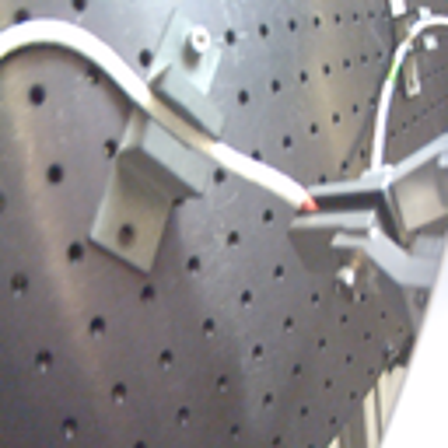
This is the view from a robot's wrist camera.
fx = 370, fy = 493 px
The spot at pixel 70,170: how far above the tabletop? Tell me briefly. The spot at pixel 70,170 is 0 mm above the tabletop.
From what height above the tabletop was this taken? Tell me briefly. The lens's height over the tabletop is 147 mm.
